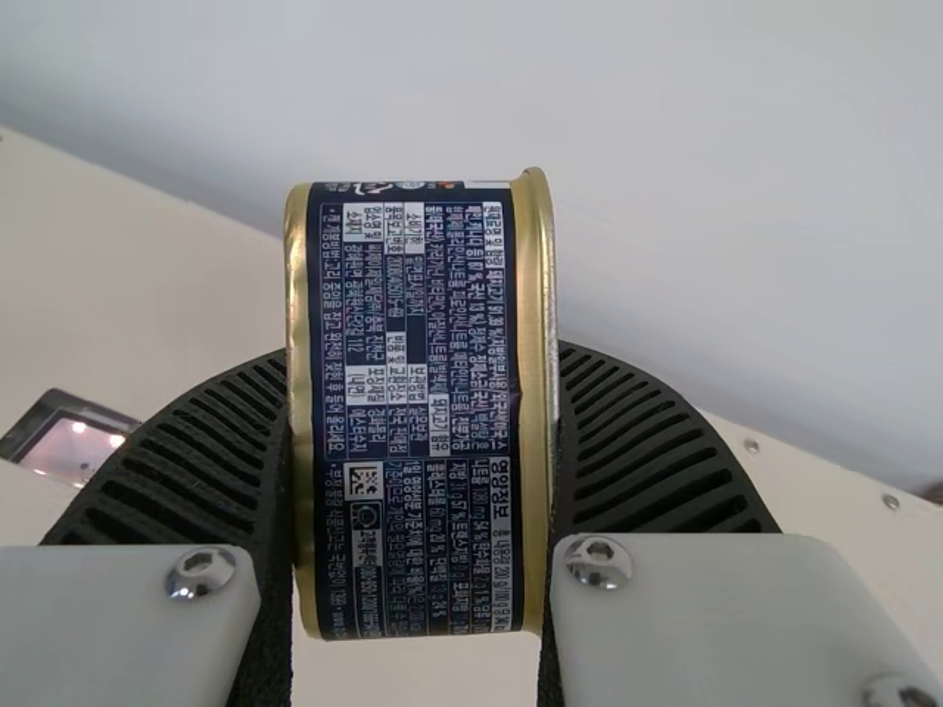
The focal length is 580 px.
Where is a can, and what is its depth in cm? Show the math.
Location: (423, 396)
Edges: (416, 181), (431, 634)
Size in the image = √((431 − 416)² + (634 − 181)²) = 453 px
True size ≈ 7.5 cm
Depth = focal length × true size ÷ size in the image = 580 × 7.5 ÷ 453 = 9.6 cm
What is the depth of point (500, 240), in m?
0.095
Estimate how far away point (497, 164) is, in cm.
46.3
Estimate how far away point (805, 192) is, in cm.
41.3
